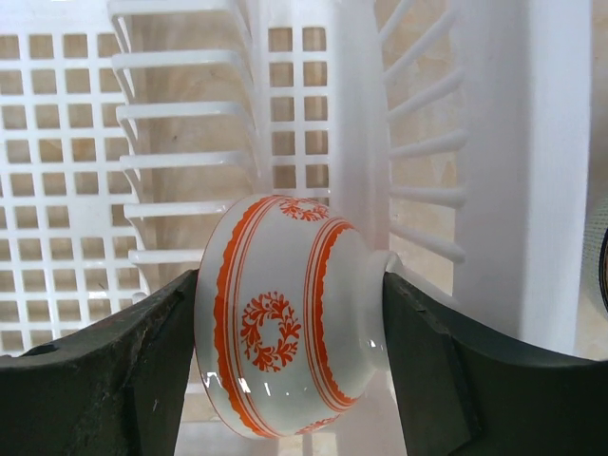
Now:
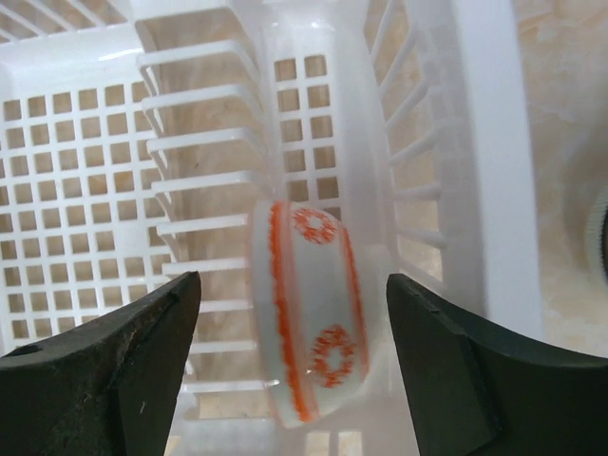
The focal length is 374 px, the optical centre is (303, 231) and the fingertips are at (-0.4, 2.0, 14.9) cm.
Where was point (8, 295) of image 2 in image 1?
out of view
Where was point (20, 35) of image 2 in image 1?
out of view
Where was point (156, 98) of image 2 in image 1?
[127, 55]
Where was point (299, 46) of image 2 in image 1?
[298, 13]
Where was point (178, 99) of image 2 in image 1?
[154, 60]
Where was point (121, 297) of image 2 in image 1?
[75, 282]
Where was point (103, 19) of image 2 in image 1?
out of view
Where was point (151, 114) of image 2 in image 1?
[121, 74]
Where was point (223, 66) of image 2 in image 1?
[212, 26]
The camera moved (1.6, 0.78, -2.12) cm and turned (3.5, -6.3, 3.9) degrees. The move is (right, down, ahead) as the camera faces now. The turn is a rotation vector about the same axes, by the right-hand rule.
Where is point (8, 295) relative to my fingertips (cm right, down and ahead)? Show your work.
Match in image 1: out of view, so can't triangulate
Depth by eye ~ 27.4 cm
Right of the camera ~ -22.0 cm
Down from the camera ~ 4.8 cm
Offset = (right, down, depth) - fingertips = (-22.0, 4.8, 27.4) - (-0.4, 2.0, 14.9) = (-21.6, 2.8, 12.5) cm
Would the fingertips close on that exact spot? no
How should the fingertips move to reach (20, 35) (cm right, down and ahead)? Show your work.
Match in image 1: out of view, so can't triangulate
Depth by eye ~ 22.6 cm
Right of the camera ~ -17.4 cm
Down from the camera ~ -12.0 cm
Offset = (right, down, depth) - fingertips = (-17.4, -12.0, 22.6) - (-0.4, 2.0, 14.9) = (-17.0, -14.0, 7.7) cm
Would the fingertips close on that exact spot? no
